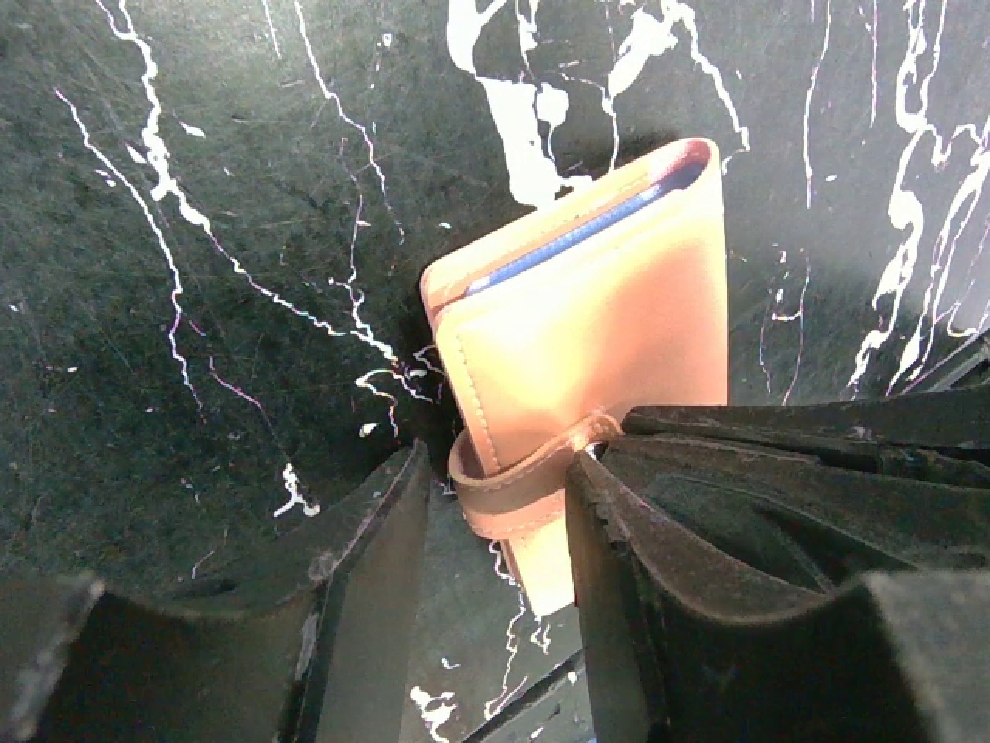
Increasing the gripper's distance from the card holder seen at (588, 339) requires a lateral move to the left.
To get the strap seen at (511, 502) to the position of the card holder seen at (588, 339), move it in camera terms 0.016 metres to the right, 0.035 metres up and 0.009 metres back.
